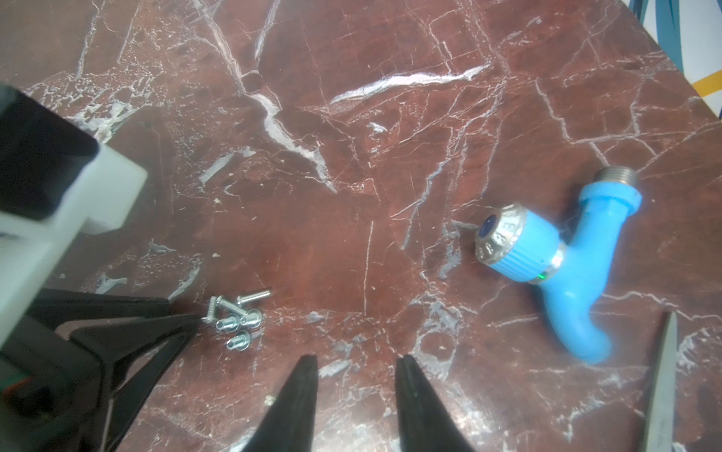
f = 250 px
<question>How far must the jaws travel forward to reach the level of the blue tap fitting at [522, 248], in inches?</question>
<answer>2.2 in</answer>
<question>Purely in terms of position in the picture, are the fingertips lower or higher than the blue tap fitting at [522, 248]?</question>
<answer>Lower</answer>
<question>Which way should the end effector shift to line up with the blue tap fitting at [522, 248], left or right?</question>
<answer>Right</answer>
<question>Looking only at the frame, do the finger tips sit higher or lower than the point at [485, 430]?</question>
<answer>Higher</answer>
